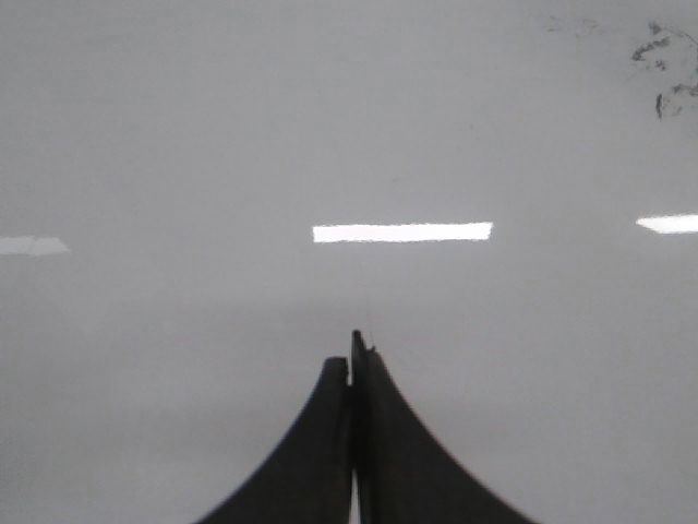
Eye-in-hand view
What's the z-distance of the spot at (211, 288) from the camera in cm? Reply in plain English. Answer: I'd say 31.8 cm.
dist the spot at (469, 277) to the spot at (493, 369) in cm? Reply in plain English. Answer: Estimated: 5.5 cm.
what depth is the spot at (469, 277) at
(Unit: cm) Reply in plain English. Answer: It's about 31.6 cm away.
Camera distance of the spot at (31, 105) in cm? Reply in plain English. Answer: Around 32.5 cm.
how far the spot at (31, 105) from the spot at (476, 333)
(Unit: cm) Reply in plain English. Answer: That's roughly 29.8 cm.
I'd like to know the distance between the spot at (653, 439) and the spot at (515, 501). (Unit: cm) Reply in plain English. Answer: They're about 8.7 cm apart.
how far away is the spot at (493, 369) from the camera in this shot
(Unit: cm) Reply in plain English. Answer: Roughly 31.3 cm from the viewpoint.
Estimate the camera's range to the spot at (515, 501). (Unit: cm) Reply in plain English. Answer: I'd estimate 31.4 cm.
